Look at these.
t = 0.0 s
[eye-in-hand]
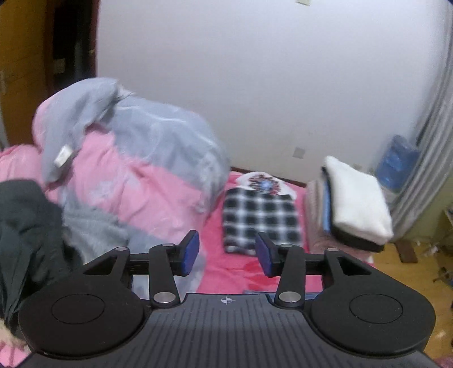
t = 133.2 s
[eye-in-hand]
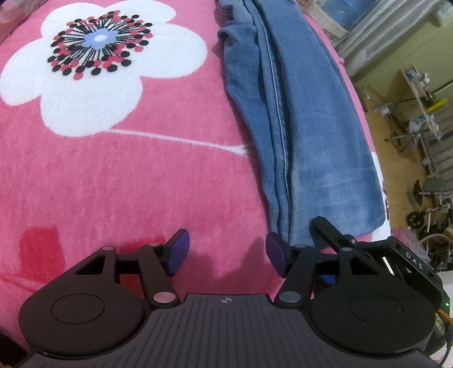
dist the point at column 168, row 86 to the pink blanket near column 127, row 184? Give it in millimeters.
100 mm
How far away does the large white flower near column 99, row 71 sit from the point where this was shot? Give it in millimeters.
155 mm
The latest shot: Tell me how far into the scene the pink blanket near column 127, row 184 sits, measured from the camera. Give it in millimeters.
145 mm
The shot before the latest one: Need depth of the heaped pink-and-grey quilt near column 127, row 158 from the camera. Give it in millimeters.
424 mm
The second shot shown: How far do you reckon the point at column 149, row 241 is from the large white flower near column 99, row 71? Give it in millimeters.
165 mm
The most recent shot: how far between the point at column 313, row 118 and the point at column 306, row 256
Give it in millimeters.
163 mm
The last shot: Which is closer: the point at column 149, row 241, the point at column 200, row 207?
the point at column 149, row 241
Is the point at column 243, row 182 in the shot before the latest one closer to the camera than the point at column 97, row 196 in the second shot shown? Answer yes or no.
no
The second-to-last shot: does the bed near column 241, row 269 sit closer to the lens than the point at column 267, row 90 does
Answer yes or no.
yes
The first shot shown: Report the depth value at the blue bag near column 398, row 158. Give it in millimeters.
1124 mm
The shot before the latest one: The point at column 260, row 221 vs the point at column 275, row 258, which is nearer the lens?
the point at column 275, row 258
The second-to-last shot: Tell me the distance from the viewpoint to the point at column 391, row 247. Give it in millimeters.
1277 mm
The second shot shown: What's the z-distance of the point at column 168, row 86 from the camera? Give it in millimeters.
179 mm
